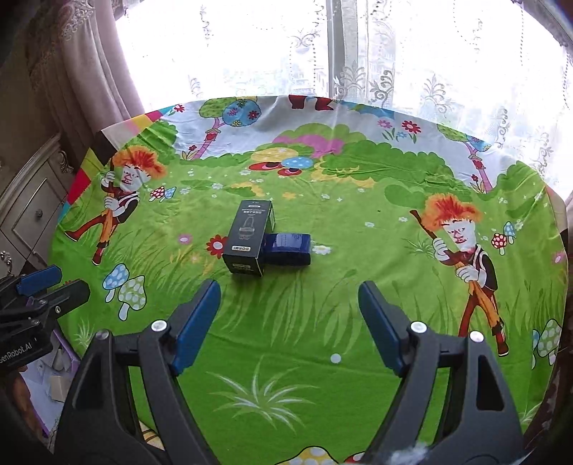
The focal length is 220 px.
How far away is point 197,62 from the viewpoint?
45.5cm

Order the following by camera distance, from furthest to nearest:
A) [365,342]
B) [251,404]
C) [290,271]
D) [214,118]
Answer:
1. [214,118]
2. [290,271]
3. [365,342]
4. [251,404]

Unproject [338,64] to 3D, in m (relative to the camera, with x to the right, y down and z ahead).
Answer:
(0.114, -0.368, 0.409)

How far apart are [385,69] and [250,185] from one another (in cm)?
38.7

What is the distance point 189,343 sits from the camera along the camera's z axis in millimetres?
73

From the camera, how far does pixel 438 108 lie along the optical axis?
0.37 m

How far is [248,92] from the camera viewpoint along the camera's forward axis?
0.53 m

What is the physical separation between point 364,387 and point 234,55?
2.256 feet

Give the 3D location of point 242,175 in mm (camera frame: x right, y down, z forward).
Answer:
(-82, -79, 366)

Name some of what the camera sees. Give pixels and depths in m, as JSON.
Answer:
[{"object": "dark blue box", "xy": [288, 249], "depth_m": 0.229}, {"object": "black carton", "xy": [249, 239], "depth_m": 0.224}]

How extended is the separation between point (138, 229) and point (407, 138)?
526mm

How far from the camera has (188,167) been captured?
15.97 inches

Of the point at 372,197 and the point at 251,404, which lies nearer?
the point at 251,404

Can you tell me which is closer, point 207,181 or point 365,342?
point 365,342

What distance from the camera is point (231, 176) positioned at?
368mm

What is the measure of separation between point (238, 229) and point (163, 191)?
0.23 meters

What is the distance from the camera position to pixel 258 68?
47.1cm

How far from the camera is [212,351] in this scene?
182mm
